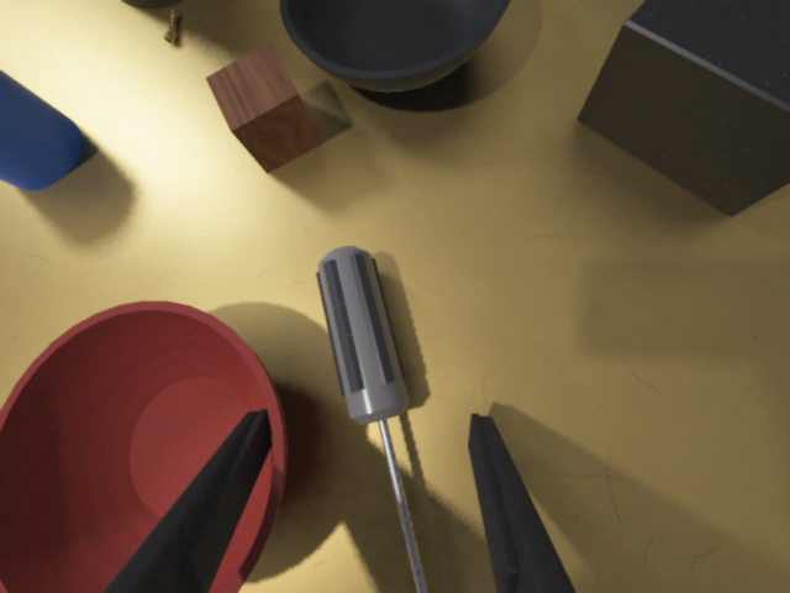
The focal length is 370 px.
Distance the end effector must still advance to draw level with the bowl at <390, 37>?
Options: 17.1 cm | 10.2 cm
10.2 cm
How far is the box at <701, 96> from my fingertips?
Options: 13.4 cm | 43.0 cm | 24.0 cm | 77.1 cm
13.4 cm
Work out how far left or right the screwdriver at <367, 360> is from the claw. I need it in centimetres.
Left 0.1 cm.
